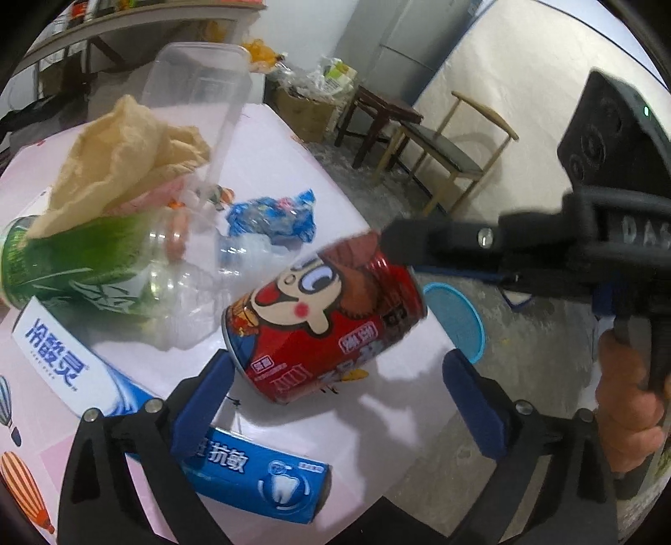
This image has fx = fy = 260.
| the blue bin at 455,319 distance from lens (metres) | 0.712 |
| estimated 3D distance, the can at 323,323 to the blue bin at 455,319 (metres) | 0.717 |
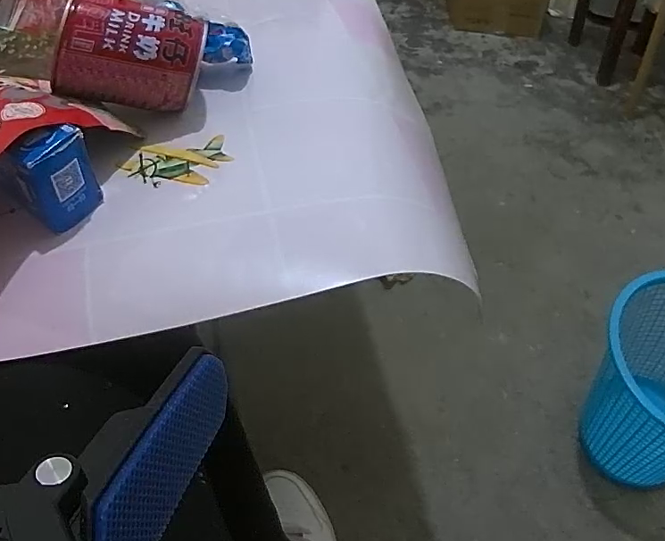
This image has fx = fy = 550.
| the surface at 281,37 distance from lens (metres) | 0.423 |
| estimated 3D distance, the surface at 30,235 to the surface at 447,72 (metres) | 1.242 |
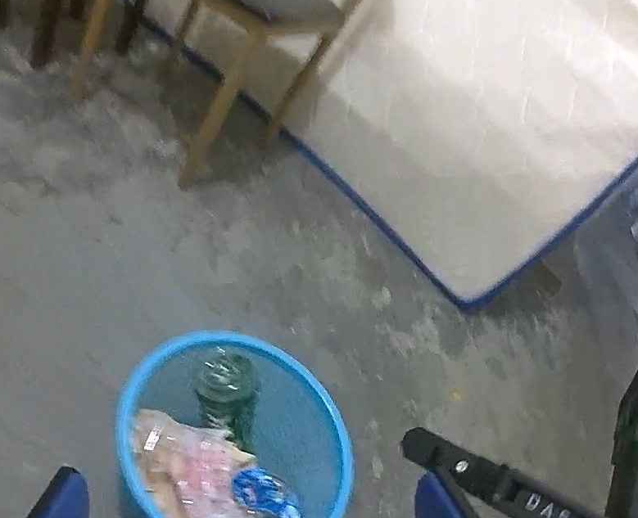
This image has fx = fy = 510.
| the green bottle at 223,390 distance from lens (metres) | 0.476 |
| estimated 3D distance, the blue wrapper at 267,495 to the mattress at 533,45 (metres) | 0.993 |
